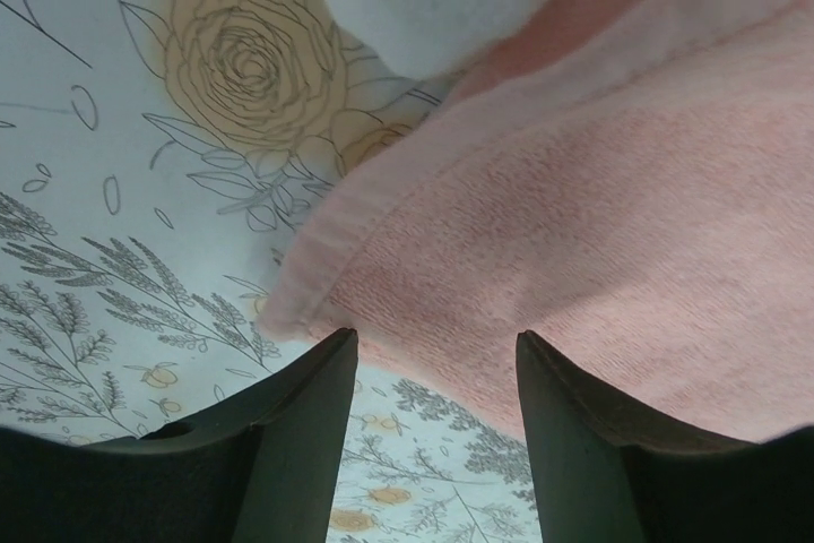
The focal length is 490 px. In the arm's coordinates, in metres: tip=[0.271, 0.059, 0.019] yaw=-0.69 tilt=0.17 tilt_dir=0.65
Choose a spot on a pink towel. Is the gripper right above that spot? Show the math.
Pink towel: pixel (650, 203)
Going straight down, the gripper lands at: (435, 325)
Offset right in the picture: about 0.060 m
Offset up in the picture: about 0.040 m
Picture right, in the arm's axes = (cos(yaw), sin(yaw)) = (cos(-0.69), sin(-0.69)) = (0.771, -0.637)
Picture up, in the arm's axes = (-sin(yaw), cos(yaw)) = (0.637, 0.771)
Move = offset right * picture right + offset up * picture up = 0.060 * (0.771, -0.637) + 0.040 * (0.637, 0.771) = (0.072, -0.007) m
Goal = tip + move = (0.271, 0.059) + (0.072, -0.007) = (0.343, 0.052) m
Length of the move = sqrt(0.072^2 + (-0.007)^2) = 0.072 m
Lined up (within 0.02 m)? 0.072 >= 0.02, so no
